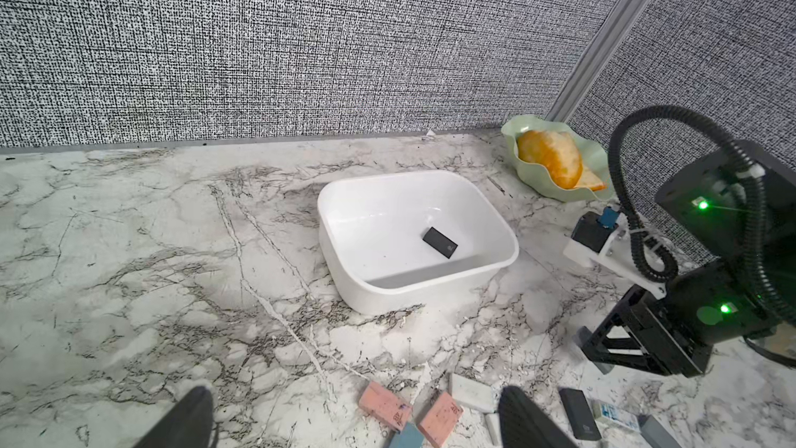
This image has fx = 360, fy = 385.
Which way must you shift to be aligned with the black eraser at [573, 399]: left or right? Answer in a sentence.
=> From the hand's current position, the black eraser at [573, 399] is to the right.
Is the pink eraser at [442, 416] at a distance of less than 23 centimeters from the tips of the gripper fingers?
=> no
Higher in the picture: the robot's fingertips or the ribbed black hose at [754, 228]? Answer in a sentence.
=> The ribbed black hose at [754, 228] is higher in the picture.
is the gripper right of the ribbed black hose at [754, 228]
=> no
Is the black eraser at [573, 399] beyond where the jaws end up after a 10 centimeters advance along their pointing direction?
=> yes
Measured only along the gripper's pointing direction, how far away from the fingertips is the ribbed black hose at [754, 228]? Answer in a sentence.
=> For the fingertips to be even with the ribbed black hose at [754, 228], the arm must advance 15 centimeters.
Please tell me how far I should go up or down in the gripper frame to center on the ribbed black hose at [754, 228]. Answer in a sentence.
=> In gripper coordinates, the vertical correction needed to align with the ribbed black hose at [754, 228] is 4 centimeters down.
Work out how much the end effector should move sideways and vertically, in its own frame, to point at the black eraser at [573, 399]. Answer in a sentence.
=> Aligning the claw with the black eraser at [573, 399] in gripper coordinates takes 24 centimeters right and 26 centimeters down.
